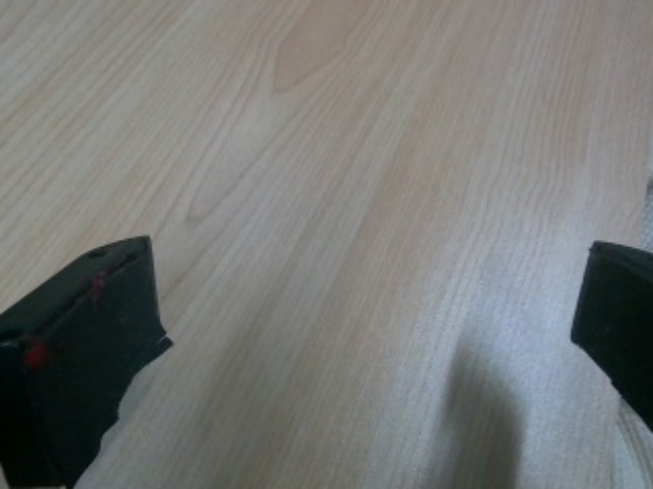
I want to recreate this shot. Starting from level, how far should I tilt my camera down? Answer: around 63°
